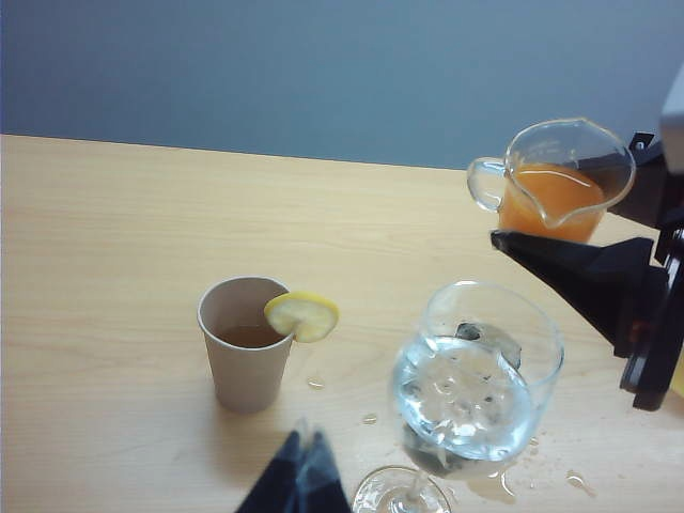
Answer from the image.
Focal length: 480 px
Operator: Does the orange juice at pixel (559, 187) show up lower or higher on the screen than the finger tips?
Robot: higher
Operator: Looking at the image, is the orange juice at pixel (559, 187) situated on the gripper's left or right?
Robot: right
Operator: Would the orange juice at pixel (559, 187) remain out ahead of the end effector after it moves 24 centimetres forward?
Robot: no
